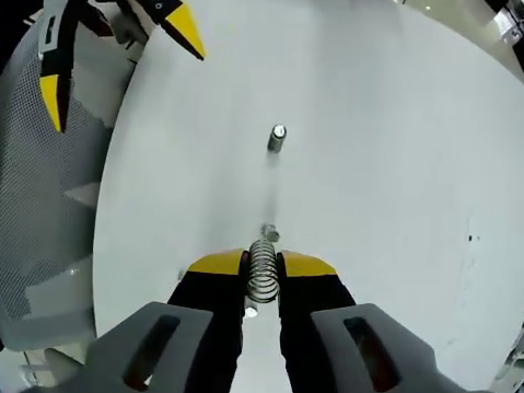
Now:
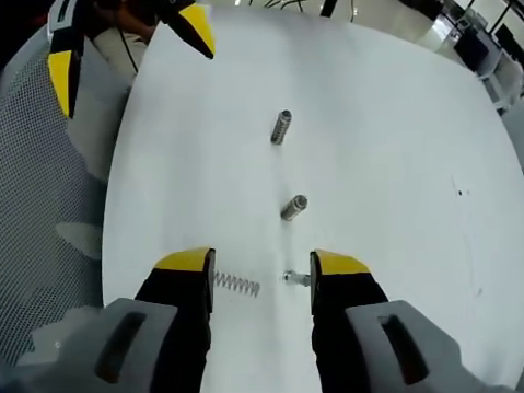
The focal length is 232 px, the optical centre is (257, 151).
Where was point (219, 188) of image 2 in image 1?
[203, 193]
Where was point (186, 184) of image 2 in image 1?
[173, 183]
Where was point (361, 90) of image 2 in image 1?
[394, 94]
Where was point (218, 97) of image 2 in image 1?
[221, 88]
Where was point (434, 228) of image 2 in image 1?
[426, 272]
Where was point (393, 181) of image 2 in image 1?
[397, 214]
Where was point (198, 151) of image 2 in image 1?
[190, 150]
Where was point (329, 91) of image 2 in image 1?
[355, 92]
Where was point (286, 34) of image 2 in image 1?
[319, 11]
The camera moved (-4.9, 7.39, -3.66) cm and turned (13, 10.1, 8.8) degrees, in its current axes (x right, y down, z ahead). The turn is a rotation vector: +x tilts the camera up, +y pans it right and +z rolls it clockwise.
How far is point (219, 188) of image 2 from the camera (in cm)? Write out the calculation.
Same point in image 1: (203, 193)
Lens distortion: small
With the camera's turn undone = (203, 193) rotated by (-13, -10.1, -8.8) degrees = (164, 268)
Shift in y = 268 - 188 = 80 px
Pixels from centre = 268 - 151 = 117 px
Depth = (focal length · move down - pixels from centre · move ahead) / shift = (232 · 7.39 - 117 · (-3.66)) / 80 = (1714.48 - (-428.22)) / 80 = 2142.7 / 80 = 26.8 cm
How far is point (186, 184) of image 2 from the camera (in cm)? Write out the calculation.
Same point in image 1: (173, 183)
Lens distortion: small
With the camera's turn undone = (173, 183) rotated by (-13, -10.1, -8.8) degrees = (126, 263)
Shift in y = 263 - 184 = 79 px
Pixels from centre = 263 - 151 = 112 px
Depth = (focal length · move down - pixels from centre · move ahead) / shift = (232 · 7.39 - 112 · (-3.66)) / 79 = (1714.48 - (-409.92)) / 79 = 2124.4 / 79 = 26.9 cm
